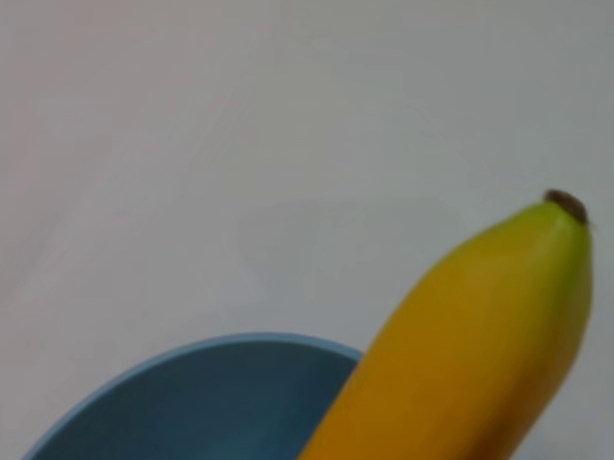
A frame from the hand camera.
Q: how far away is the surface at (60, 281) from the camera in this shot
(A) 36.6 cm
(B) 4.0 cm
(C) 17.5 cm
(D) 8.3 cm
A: (A)
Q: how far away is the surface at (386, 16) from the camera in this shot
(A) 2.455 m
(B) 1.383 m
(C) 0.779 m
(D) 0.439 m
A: (D)
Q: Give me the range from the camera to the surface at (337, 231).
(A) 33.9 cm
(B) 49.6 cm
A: (A)
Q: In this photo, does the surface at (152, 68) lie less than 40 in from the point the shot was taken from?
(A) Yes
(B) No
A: (A)
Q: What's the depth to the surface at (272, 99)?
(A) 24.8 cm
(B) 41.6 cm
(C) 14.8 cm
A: (B)
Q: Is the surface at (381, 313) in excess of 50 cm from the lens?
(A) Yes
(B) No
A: (B)
